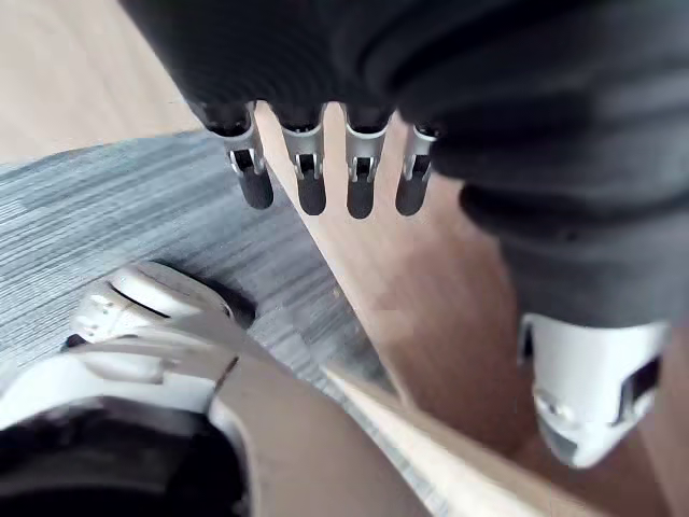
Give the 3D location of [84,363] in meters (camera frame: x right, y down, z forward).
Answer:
(-0.123, 0.043, 0.149)

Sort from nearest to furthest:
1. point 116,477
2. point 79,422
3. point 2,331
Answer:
point 116,477
point 79,422
point 2,331

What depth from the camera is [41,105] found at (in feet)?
1.223

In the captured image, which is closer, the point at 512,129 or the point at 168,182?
the point at 512,129

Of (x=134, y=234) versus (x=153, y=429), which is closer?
(x=153, y=429)

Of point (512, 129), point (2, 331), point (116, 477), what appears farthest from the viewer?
point (2, 331)

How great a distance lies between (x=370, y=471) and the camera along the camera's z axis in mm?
118

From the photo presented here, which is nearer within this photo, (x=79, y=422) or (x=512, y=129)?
(x=512, y=129)

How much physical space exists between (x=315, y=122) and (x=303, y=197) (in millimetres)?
44

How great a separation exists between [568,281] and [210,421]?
140 mm

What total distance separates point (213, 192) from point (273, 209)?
0.347ft

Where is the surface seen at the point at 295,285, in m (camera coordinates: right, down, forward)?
(-0.111, 0.032, 0.613)

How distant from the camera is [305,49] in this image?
5.3 centimetres

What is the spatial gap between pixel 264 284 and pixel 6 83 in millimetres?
394

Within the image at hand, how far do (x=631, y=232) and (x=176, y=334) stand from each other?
7.99 inches

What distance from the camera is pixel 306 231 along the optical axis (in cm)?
62.9

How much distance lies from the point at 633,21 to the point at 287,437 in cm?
12.8

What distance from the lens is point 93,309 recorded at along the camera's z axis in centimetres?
45.8

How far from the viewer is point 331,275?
641mm

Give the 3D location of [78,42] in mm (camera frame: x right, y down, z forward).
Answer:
(-272, -222, 318)

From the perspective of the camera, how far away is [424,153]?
117 millimetres

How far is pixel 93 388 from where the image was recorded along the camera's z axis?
0.142 m

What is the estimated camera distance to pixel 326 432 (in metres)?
0.123
